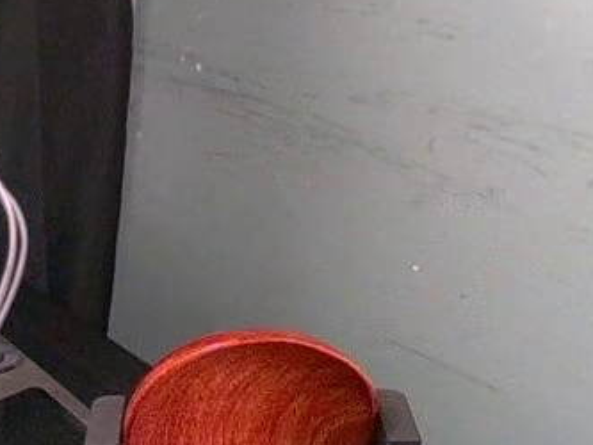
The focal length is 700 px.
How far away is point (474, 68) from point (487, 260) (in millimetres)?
185

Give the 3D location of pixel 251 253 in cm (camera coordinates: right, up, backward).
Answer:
(-5.6, -3.7, -86.4)

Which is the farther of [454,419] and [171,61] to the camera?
[171,61]

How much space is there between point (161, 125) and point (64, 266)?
0.800ft

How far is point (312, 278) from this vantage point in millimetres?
823

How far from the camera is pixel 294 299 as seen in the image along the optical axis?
844 mm

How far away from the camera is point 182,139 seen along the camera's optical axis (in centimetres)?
88.3

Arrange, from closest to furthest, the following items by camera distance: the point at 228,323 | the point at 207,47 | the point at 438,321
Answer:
the point at 438,321, the point at 207,47, the point at 228,323

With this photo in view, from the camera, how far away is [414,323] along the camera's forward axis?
76.8 centimetres

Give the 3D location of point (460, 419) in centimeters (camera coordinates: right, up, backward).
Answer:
(16.4, -20.0, -76.6)

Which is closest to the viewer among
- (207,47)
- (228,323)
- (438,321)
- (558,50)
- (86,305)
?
(558,50)

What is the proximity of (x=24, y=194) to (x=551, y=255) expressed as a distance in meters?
0.648

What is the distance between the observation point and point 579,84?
629 millimetres

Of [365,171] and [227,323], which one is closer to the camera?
[365,171]

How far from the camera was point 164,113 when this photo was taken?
35.07 inches

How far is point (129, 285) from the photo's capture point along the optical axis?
3.274ft

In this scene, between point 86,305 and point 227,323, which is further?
point 86,305

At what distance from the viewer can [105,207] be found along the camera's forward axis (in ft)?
3.056

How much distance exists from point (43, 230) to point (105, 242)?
8.7 centimetres

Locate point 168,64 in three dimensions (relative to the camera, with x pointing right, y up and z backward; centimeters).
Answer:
(-16.3, 20.0, -86.9)

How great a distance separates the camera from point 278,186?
2.689 feet

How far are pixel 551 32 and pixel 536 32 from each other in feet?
0.038

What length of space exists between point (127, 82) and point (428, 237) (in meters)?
0.429
